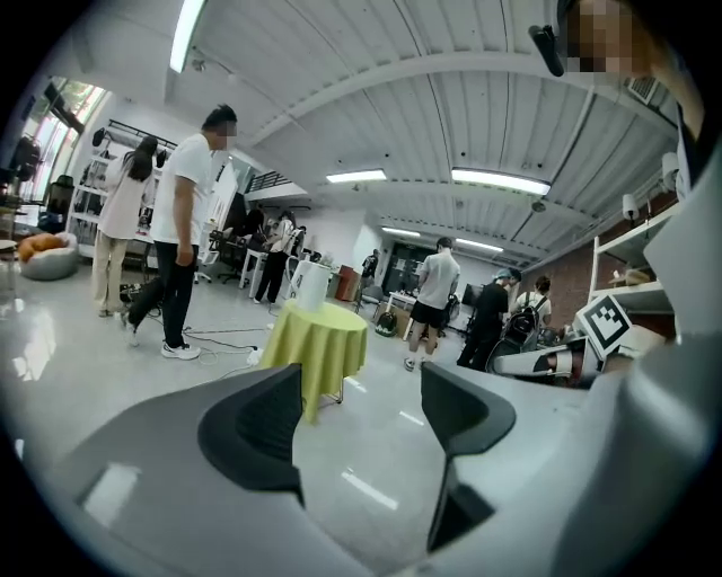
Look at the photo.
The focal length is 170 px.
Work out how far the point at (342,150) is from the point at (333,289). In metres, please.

3.28 m

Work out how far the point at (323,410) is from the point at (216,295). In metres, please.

2.23 m

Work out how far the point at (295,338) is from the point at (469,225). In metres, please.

4.43 m

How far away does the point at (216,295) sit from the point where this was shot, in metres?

2.00 m

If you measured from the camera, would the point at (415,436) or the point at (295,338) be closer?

The point at (295,338)

